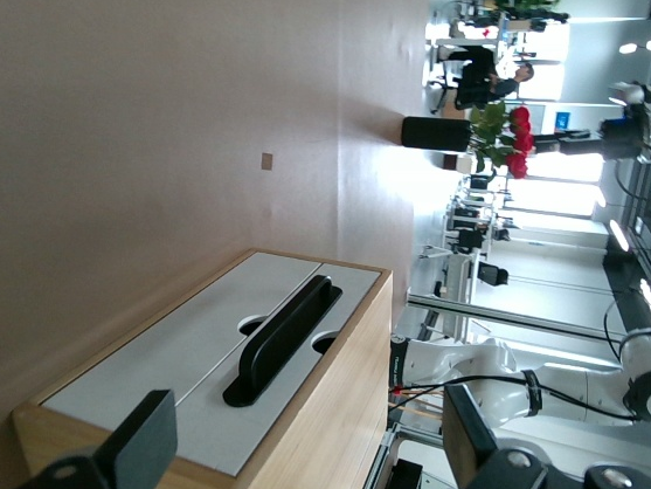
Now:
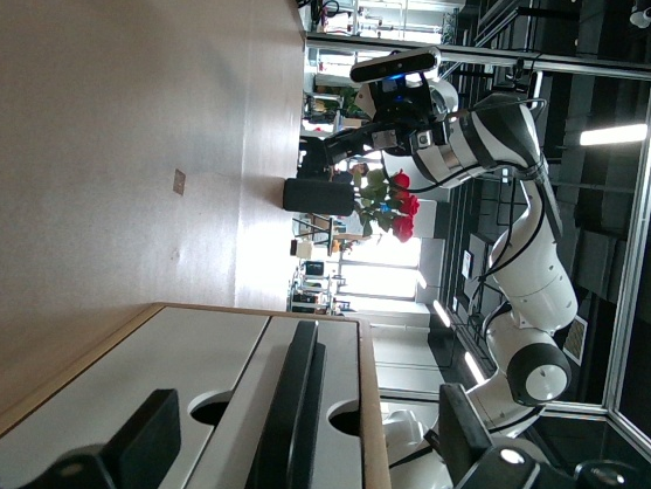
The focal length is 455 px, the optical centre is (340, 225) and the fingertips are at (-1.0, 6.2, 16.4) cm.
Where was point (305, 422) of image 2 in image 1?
[280, 341]
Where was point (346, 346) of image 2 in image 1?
[359, 292]
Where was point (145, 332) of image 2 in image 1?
[236, 271]
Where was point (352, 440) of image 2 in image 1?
[317, 356]
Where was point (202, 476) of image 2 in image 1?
[226, 363]
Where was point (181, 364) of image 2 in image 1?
[246, 296]
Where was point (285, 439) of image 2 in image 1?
[255, 349]
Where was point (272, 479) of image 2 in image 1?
[243, 368]
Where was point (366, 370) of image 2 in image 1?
[359, 311]
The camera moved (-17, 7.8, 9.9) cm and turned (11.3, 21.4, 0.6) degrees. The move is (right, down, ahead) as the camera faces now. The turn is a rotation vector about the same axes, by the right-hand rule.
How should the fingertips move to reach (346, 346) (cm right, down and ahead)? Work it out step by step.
Match in image 1: (359, 292)
Lens distortion: small
With the camera's turn undone = (359, 292) rotated by (-11.3, -21.4, -0.6) degrees = (180, 396)
Parallax in x = 180 - 346 = -166 px
Pixels from centre = 180 - 340 = -160 px
Depth = (focal length × move right - pixels from centre × move ahead) / parallax = (455 × (-17) - (-160) × 9.9) / (-166) = (-7735 - (-1584)) / (-166) = -6151 / (-166) = 37.1 cm
Right of the camera = (x - centre x) × depth / focal length = (346 - 340) × 37.1 / 455 = 0.5 cm
Down from the camera = (y - centre y) × depth / focal length = (346 - 225) × 37.1 / 455 = 9.9 cm
From the fingertips = (right, down, depth) - fingertips = (0.5, 9.9, 37.1) - (-1.0, 6.2, 16.4) = (1.5, 3.7, 20.7) cm
Between the fingers? no
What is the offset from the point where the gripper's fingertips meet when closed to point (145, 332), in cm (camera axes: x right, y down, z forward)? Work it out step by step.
Match in image 1: (236, 271)
Lens distortion: small
With the camera's turn undone = (236, 271) rotated by (-11.3, -21.4, -0.6) degrees = (20, 386)
Parallax in x = 20 - 145 = -125 px
Pixels from centre = 20 - 340 = -320 px
Depth = (focal length × move right - pixels from centre × move ahead) / parallax = (455 × (-17) - (-320) × 9.9) / (-125) = (-7735 - (-3168)) / (-125) = -4567 / (-125) = 36.5 cm
Right of the camera = (x - centre x) × depth / focal length = (145 - 340) × 36.5 / 455 = -15.6 cm
Down from the camera = (y - centre y) × depth / focal length = (332 - 225) × 36.5 / 455 = 8.6 cm
From the fingertips = (right, down, depth) - fingertips = (-15.6, 8.6, 36.5) - (-1.0, 6.2, 16.4) = (-14.6, 2.4, 20.1) cm
Between the fingers? no
